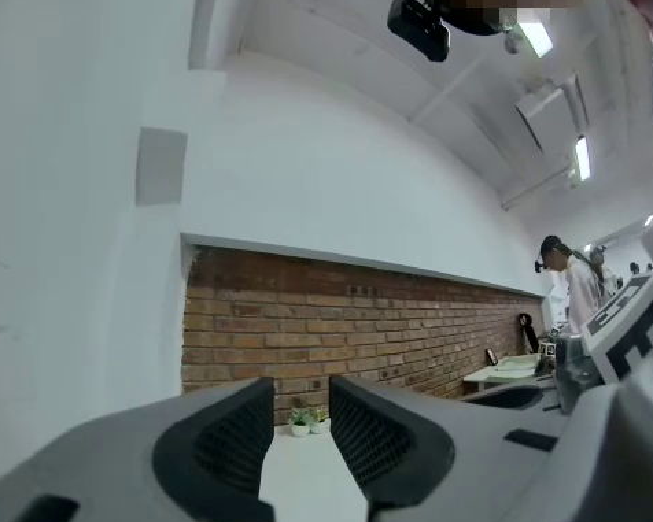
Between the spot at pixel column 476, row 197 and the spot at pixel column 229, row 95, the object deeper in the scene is the spot at pixel column 476, row 197.
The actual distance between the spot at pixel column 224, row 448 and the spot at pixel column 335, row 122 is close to 1.535 m.
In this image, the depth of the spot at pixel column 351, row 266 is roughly 1.044 m.
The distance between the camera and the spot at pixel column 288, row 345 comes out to 0.749 m.
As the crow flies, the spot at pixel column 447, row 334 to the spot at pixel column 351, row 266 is 0.841 m.
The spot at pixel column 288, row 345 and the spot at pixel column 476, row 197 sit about 2.574 m from each other.
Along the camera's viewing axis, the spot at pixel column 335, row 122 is 1.235 m out.
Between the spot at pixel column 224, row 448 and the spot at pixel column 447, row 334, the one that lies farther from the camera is the spot at pixel column 447, row 334.
